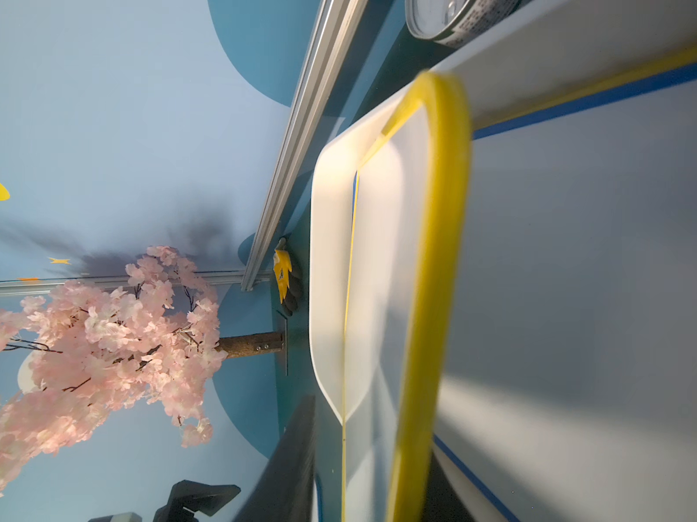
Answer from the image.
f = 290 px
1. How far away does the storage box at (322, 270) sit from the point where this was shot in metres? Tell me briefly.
Estimated at 0.350 m.
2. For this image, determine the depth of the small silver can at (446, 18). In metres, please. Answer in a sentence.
It's roughly 0.152 m from the lens.
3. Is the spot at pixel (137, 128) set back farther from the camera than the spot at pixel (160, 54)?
Yes
